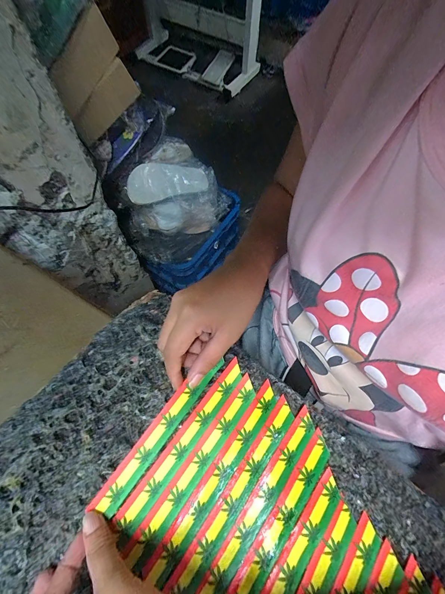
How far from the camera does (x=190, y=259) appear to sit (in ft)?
2.679

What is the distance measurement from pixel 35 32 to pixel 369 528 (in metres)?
0.692

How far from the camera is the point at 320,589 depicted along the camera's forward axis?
193 mm

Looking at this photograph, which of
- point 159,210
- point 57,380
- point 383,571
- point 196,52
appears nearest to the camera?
point 383,571

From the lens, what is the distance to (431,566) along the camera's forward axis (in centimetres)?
20.0

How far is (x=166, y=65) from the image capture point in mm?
1757

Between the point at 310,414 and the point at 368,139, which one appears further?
the point at 310,414

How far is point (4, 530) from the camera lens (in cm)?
20.8

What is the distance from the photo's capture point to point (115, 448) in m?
0.233

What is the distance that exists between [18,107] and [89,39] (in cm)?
29.4

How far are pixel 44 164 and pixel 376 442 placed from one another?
61.6 cm

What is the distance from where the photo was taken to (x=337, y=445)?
236mm

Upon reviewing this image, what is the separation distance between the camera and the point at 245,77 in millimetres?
1790

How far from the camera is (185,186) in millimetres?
715

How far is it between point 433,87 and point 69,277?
23.88 inches

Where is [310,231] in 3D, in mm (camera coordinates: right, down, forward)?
(77, -57, 230)

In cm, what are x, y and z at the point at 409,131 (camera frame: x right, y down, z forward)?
(11.5, -10.2, 16.2)

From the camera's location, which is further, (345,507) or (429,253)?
(345,507)

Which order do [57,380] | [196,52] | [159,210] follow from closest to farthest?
1. [57,380]
2. [159,210]
3. [196,52]

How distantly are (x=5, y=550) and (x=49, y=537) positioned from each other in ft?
0.106

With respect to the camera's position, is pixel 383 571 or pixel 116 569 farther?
pixel 383 571

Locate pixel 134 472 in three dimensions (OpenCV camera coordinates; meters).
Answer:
(-0.074, 0.147, 0.221)

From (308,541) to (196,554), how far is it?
0.087 metres
